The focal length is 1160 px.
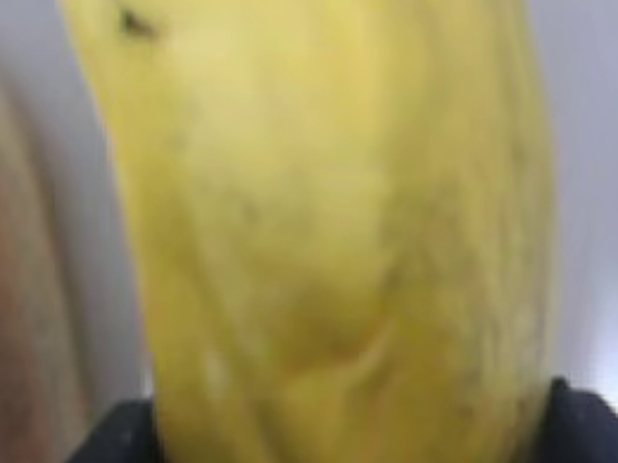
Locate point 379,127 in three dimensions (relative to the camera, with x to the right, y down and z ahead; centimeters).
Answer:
(0.5, -0.8, 8.7)

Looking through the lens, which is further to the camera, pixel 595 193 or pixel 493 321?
pixel 595 193

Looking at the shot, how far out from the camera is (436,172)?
0.291 feet

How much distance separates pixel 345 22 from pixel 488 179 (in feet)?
0.057

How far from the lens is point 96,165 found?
173mm

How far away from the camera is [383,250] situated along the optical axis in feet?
0.290

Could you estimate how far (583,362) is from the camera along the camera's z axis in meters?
0.152

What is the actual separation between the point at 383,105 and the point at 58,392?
83 millimetres

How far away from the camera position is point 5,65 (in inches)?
6.93

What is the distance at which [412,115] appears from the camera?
8.7cm

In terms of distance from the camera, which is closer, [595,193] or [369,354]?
[369,354]

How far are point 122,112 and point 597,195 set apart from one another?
7.3cm

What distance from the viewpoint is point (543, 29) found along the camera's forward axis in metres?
0.142

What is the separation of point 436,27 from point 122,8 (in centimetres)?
2.4

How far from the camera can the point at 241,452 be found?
95 mm

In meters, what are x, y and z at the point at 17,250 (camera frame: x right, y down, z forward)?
(-0.037, 0.002, 0.152)

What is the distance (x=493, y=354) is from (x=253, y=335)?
0.020m

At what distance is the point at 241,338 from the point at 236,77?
21mm

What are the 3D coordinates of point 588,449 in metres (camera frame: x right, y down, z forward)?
(0.024, 0.019, 0.101)

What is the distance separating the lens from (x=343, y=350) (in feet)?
0.296
